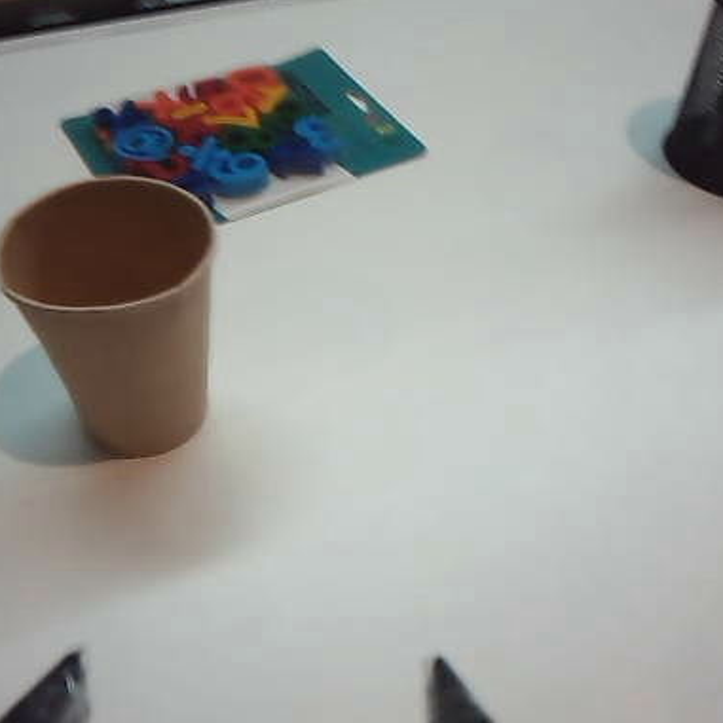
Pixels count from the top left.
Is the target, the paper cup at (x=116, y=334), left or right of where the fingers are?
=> The answer is left.
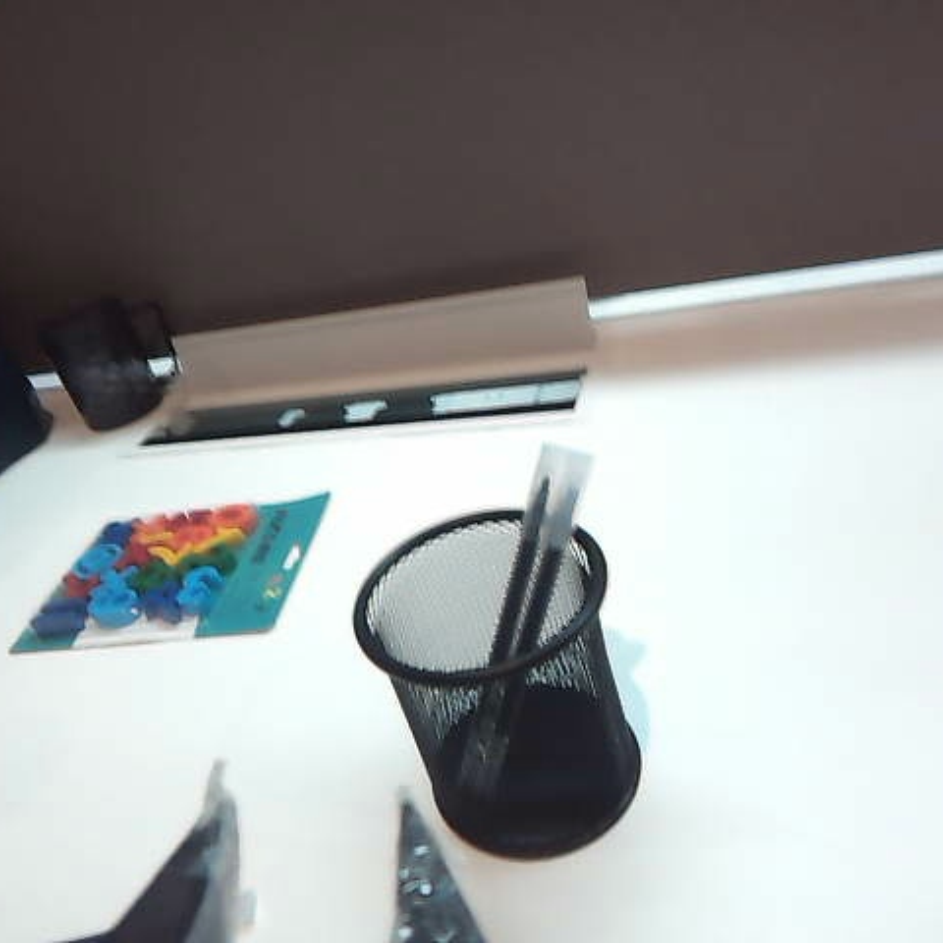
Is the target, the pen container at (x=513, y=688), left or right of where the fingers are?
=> The answer is right.
